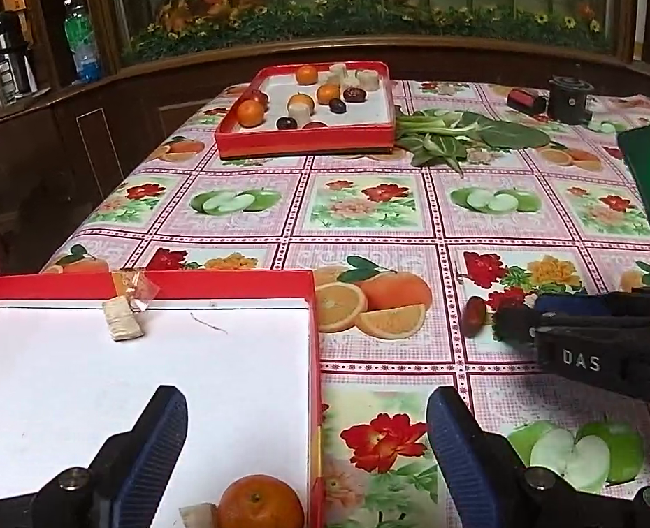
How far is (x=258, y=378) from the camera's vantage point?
23.1 centimetres

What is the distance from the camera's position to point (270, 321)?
0.27 m

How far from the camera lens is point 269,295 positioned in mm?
271

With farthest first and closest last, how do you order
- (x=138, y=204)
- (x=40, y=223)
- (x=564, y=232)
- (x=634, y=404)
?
(x=40, y=223) → (x=138, y=204) → (x=564, y=232) → (x=634, y=404)

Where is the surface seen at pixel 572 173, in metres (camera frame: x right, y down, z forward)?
(0.272, -0.101, 0.413)

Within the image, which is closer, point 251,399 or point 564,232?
point 251,399

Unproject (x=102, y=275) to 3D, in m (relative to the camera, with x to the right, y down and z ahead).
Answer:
(-0.150, 0.007, 0.265)

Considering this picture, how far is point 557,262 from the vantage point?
29.8 centimetres

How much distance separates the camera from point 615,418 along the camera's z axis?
0.624 ft

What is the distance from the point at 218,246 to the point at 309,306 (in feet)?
0.36

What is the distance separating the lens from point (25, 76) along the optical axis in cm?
128.9

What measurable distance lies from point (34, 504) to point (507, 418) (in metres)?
0.21

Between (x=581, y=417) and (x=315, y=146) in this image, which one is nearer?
(x=581, y=417)

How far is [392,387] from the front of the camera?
0.23m

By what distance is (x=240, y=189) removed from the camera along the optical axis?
41.5 cm

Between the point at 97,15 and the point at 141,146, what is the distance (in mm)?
515

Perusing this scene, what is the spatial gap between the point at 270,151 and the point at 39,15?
1338 mm
